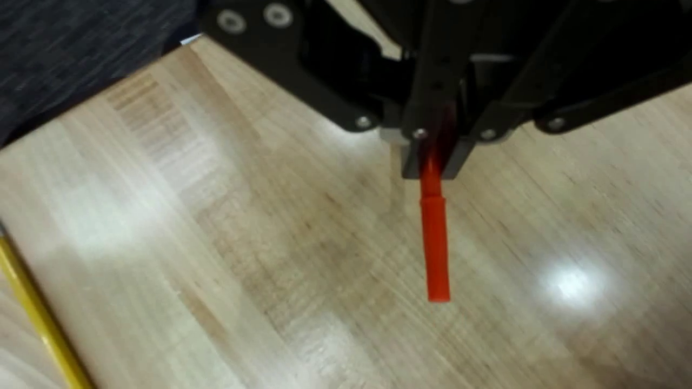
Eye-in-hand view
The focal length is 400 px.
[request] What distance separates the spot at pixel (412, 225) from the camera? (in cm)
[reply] About 18.5 centimeters
